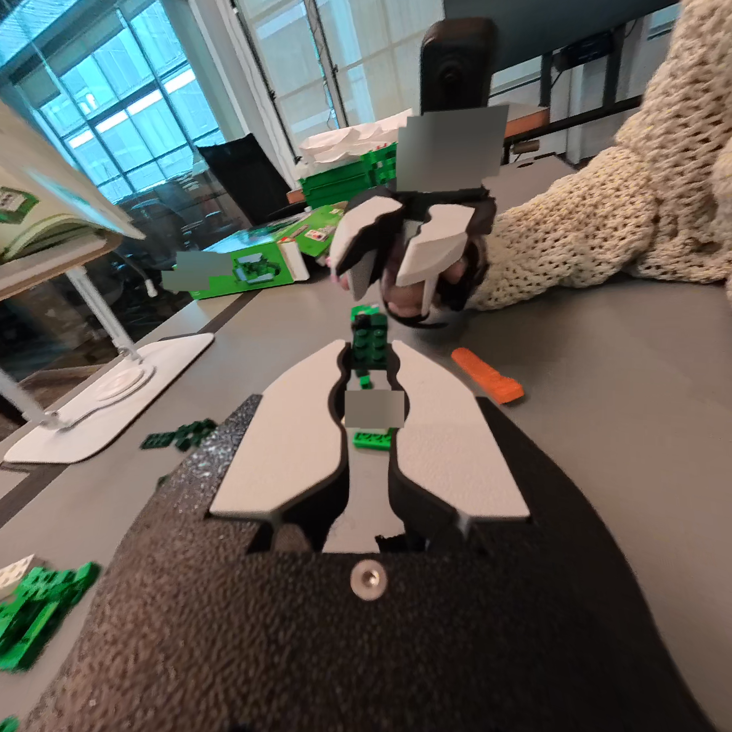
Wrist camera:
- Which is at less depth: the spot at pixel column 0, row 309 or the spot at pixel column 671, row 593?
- The spot at pixel column 671, row 593 is nearer the lens.
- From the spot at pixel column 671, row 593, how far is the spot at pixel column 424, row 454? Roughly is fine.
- About 13 cm apart.
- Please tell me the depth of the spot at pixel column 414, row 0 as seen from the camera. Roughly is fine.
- It's roughly 300 cm from the lens.
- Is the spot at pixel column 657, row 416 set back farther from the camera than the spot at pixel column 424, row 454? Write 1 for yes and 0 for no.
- 1
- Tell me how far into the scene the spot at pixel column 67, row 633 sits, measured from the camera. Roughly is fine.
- 17 cm.
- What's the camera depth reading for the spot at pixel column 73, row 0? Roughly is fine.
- Somewhere near 307 cm.
